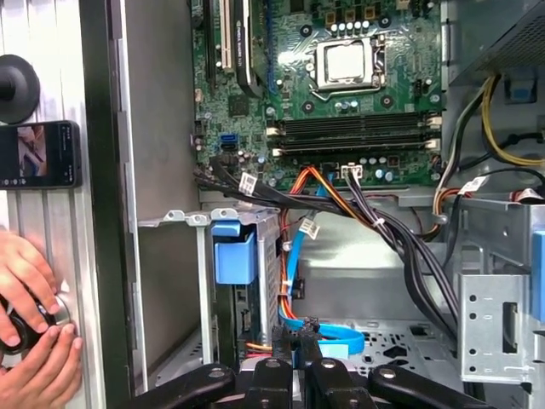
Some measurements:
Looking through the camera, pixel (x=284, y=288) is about 29 centimetres away.
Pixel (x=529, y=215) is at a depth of 18 centimetres.
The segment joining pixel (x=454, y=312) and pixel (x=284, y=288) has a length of 13 centimetres.
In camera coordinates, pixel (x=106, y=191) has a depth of 21 centimetres.
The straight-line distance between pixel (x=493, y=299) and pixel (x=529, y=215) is 5 centimetres.
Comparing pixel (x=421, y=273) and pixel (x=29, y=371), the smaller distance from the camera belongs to pixel (x=421, y=273).
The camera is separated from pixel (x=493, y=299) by 18 centimetres.
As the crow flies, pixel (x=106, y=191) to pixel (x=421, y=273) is 23 centimetres.
